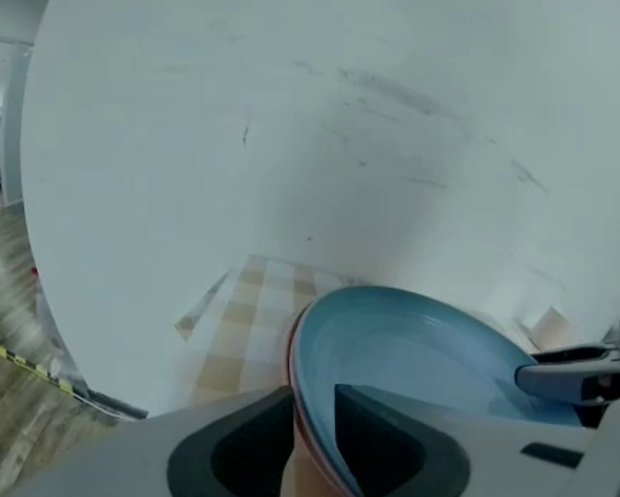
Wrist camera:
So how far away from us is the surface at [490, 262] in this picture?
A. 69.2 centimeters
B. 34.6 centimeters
B
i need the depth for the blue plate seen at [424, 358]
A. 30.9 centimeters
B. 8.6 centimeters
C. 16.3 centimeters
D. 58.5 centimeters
C
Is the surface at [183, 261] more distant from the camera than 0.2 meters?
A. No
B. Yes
B
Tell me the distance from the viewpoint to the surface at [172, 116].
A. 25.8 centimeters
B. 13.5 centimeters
A
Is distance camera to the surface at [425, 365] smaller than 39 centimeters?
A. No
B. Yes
B
